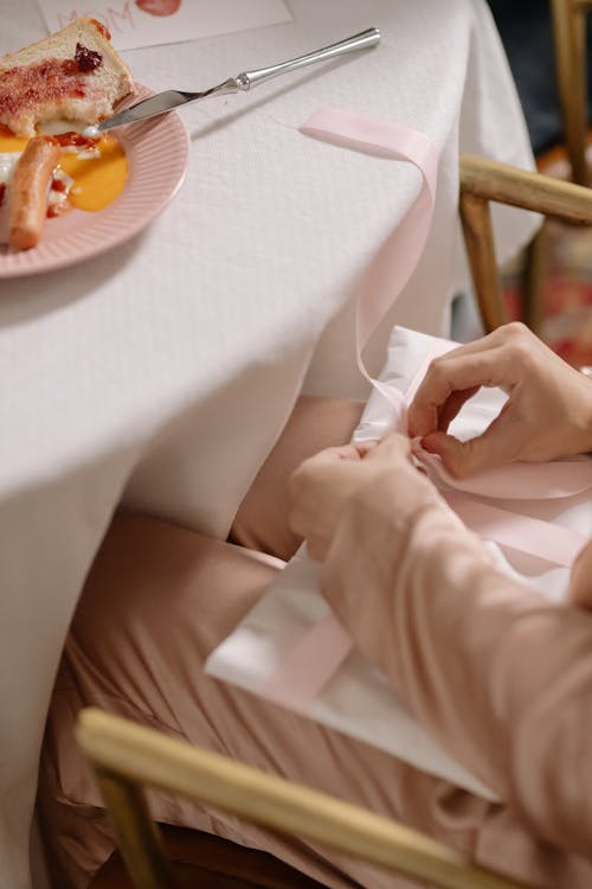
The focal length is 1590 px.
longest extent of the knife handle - 99 millimeters
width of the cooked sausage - 21 millimeters
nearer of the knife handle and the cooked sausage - the cooked sausage
